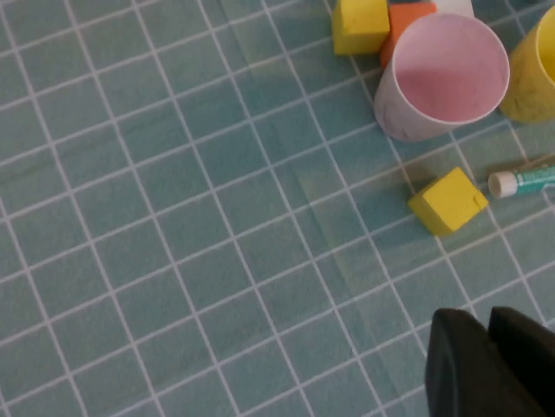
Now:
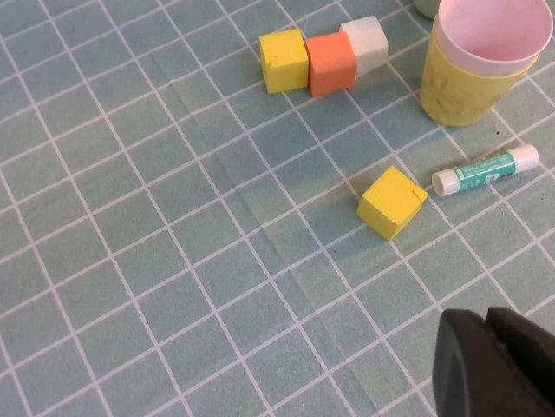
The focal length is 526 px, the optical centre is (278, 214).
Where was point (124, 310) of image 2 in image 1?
[164, 274]
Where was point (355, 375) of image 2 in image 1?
[382, 362]
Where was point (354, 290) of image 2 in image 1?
[392, 281]
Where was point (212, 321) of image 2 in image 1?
[251, 295]
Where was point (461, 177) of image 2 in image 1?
[520, 183]
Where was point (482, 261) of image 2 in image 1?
[520, 266]
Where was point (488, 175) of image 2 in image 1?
[546, 184]
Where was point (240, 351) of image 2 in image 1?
[276, 328]
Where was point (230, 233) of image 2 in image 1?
[276, 206]
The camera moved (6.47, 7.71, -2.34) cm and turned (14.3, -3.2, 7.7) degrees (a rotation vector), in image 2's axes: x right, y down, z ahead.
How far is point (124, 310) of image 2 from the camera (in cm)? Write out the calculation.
Match in image 1: (164, 274)
Lens distortion: small
Corrected for the turn = (164, 274) rotated by (-14.3, 3.2, -7.7) degrees = (207, 426)
Disparity in y = 426 - 310 = 116 px
Pixels from centre = 426 - 214 = 212 px
Depth = (focal length · move down - pixels from centre · move ahead) / disparity = (526 · 7.71 - 212 · (-2.34)) / 116 = (4055.46 - (-496.08)) / 116 = 4551.54 / 116 = 39.2 cm
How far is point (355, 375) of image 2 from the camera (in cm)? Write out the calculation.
Match in image 1: (382, 362)
Lens distortion: small
Corrected for the turn = (382, 362) rotated by (-14.3, 3.2, -7.7) degrees = (457, 501)
Disparity in y = 501 - 375 = 126 px
Pixels from centre = 501 - 214 = 287 px
Depth = (focal length · move down - pixels from centre · move ahead) / disparity = (526 · 7.71 - 287 · (-2.34)) / 126 = (4055.46 - (-671.58)) / 126 = 4727.04 / 126 = 37.5 cm
